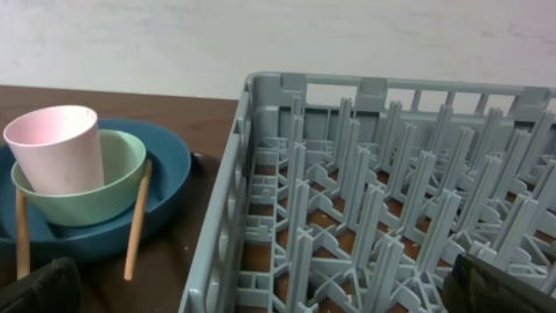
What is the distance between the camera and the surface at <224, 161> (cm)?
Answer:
It's 27.2 cm away.
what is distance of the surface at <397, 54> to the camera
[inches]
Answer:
Its depth is about 23.1 in.
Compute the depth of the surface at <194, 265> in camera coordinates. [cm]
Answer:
Looks like 18.7 cm.
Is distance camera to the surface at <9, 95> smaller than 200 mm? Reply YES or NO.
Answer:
NO
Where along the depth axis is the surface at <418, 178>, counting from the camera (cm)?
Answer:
The surface at <418, 178> sits about 32.9 cm away.
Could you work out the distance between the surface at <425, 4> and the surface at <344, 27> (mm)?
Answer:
~118 mm
